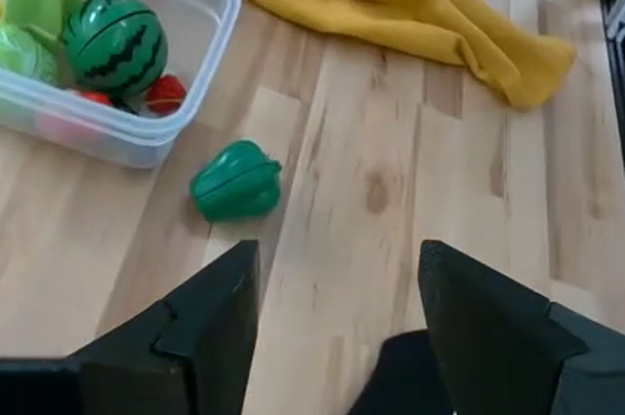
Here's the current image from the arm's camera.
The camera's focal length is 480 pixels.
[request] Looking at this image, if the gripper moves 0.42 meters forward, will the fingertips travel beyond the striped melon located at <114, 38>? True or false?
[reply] True.
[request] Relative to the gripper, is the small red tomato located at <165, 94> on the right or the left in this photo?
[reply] Left.
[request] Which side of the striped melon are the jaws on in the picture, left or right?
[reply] Right.
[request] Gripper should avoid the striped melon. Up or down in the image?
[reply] Down.
